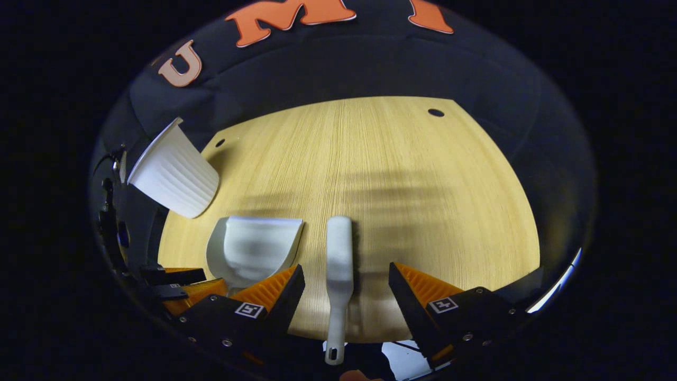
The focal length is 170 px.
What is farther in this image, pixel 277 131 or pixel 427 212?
pixel 277 131

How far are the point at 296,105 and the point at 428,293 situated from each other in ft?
2.08

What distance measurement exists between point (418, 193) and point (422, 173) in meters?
0.05

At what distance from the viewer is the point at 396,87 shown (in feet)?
1.37

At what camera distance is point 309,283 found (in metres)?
0.20

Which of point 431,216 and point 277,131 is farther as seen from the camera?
point 277,131

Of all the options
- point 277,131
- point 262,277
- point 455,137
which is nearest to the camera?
point 262,277

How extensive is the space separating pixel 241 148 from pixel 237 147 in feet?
0.11

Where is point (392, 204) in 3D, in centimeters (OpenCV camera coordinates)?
(8.1, 1.7, 24.7)

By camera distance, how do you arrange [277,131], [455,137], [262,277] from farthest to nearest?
[277,131] → [455,137] → [262,277]

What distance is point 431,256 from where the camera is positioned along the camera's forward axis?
189mm

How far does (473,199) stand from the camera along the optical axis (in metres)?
0.22

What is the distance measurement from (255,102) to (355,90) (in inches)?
13.79

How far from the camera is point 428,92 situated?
0.41 m

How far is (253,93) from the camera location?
418 mm

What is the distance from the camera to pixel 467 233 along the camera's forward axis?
192mm

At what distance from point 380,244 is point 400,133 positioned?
10.75 inches

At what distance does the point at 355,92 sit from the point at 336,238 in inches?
20.02

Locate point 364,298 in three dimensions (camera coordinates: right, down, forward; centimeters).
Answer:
(3.2, 15.3, 18.1)

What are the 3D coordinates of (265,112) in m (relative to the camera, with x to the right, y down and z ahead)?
(-0.276, -0.347, 0.517)

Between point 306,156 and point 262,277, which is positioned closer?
point 262,277

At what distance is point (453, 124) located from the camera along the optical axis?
0.33m

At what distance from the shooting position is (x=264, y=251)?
243mm
